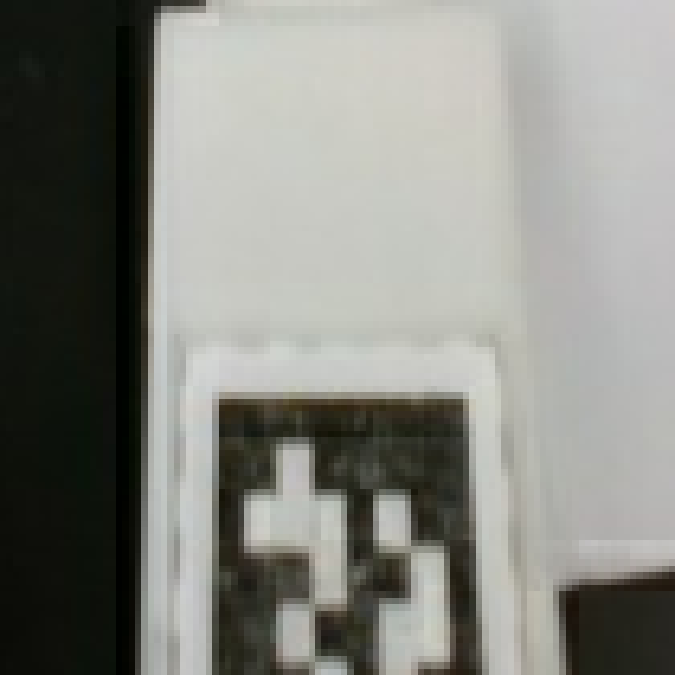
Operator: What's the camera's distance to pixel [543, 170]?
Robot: Pixel [543, 170] appears at a camera distance of 128 mm.
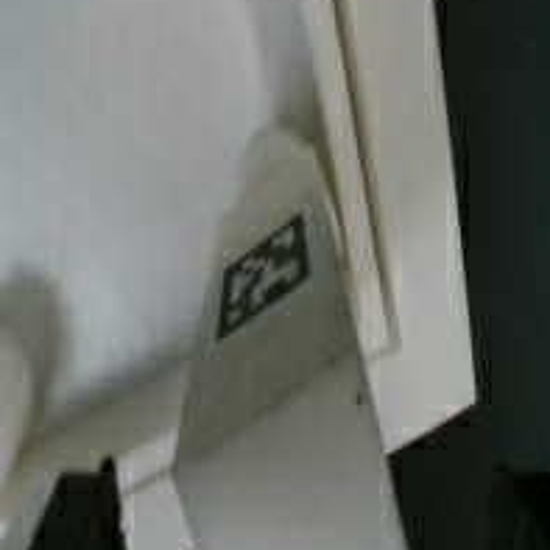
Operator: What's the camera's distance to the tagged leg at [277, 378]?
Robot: The tagged leg at [277, 378] appears at a camera distance of 67 mm.
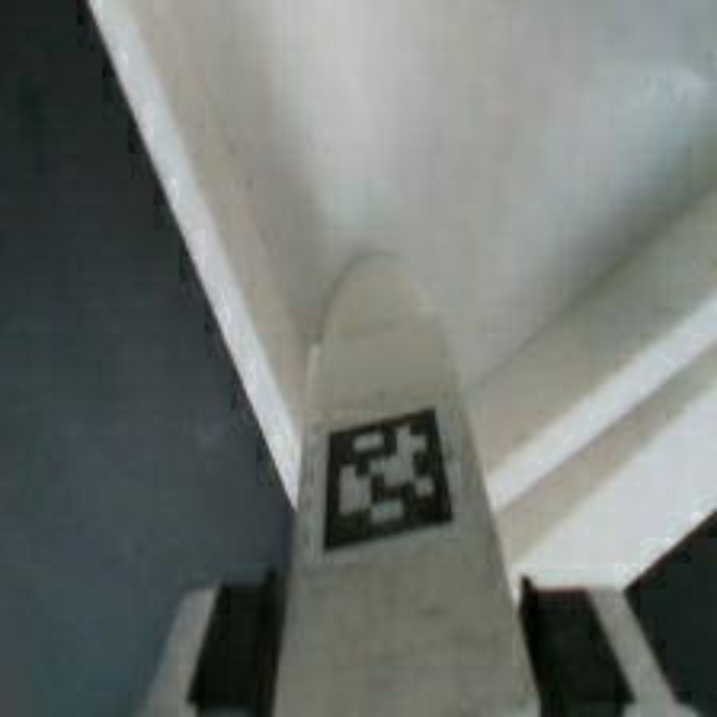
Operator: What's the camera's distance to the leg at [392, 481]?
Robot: The leg at [392, 481] appears at a camera distance of 80 mm.
